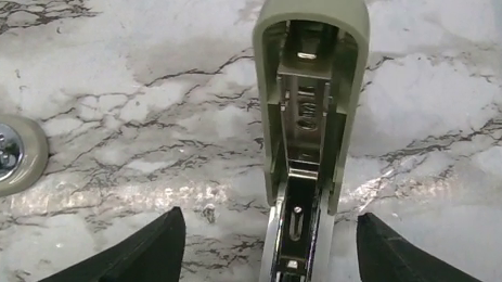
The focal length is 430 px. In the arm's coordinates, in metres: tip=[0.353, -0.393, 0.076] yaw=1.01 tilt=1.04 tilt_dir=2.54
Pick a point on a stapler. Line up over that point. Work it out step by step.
Stapler: at (314, 102)
Where the gripper would land: (268, 227)
Error right in the image ~ 0.013 m
Error up in the image ~ 0.033 m
Image right, in the arm's axes = (cos(yaw), sin(yaw)) = (cos(1.01), sin(1.01)) = (0.532, 0.847)
Image up, in the arm's axes = (-sin(yaw), cos(yaw)) = (-0.847, 0.532)
Move = error right * image right + error up * image up = 0.013 * (0.532, 0.847) + 0.033 * (-0.847, 0.532) = (-0.021, 0.029) m
Goal = tip + move = (0.353, -0.393) + (-0.021, 0.029) = (0.332, -0.364) m
Distance to move = sqrt((-0.021)**2 + 0.029**2) = 0.036 m
Lined up before moving (within 0.02 m)? 0.036 >= 0.02, so no
